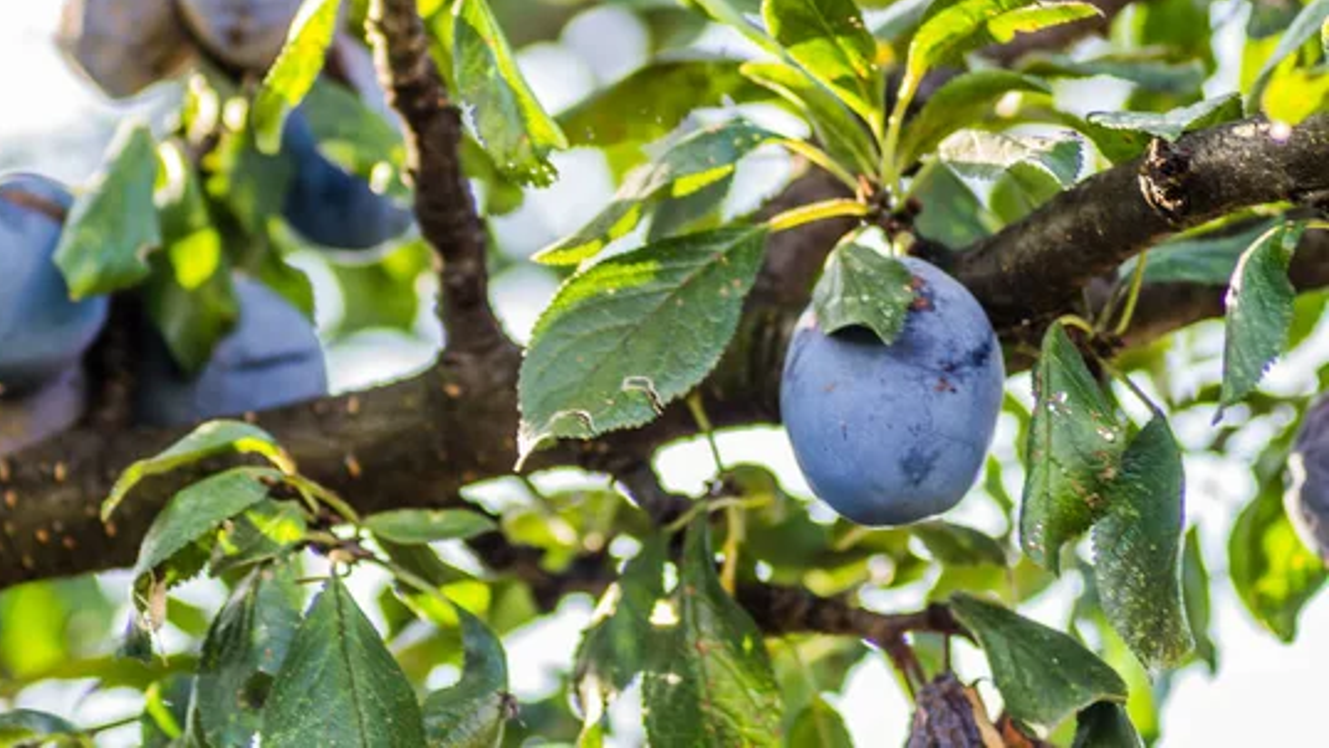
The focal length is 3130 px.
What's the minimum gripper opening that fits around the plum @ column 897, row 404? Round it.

0.04 meters

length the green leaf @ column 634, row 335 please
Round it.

0.05 meters

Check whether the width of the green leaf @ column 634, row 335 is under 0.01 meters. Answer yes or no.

no

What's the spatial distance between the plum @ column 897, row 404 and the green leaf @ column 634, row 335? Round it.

0.04 meters

